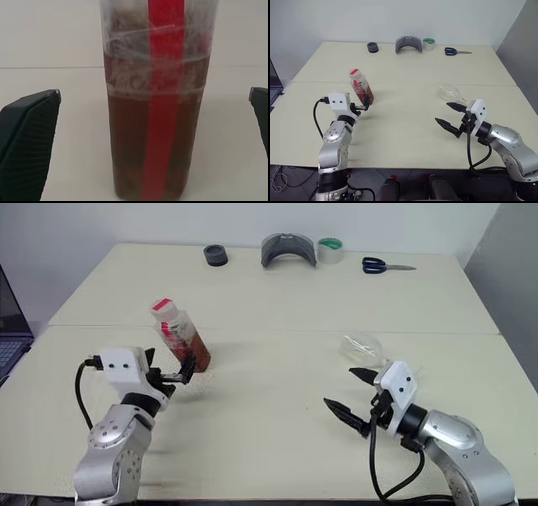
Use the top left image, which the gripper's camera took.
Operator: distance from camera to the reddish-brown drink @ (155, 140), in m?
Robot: 0.136 m or so.
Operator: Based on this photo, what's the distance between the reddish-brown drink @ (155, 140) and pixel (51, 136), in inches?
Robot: Approximately 2.2 in.
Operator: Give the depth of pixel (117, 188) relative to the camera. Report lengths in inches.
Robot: 6.5 in, roughly.
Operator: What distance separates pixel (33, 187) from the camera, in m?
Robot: Depth: 0.077 m.
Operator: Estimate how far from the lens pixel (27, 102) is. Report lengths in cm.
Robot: I'd say 8.0 cm.
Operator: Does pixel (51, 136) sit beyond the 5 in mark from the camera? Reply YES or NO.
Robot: NO
